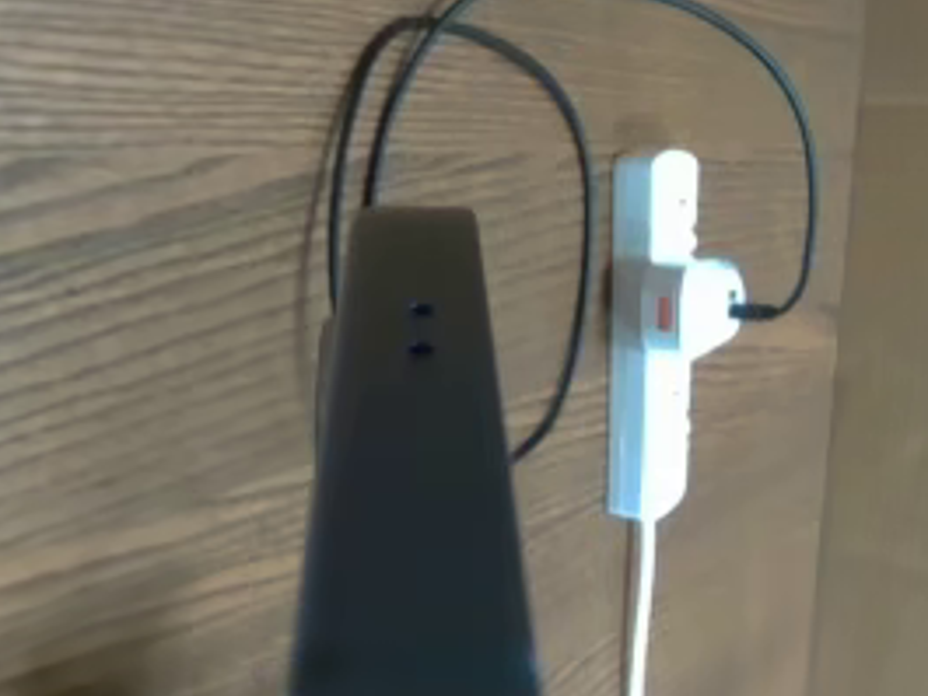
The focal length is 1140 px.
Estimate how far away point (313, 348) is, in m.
0.443
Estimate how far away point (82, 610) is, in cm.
37.4
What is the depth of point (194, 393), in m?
0.398
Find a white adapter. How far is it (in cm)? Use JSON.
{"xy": [677, 292], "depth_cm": 58.9}
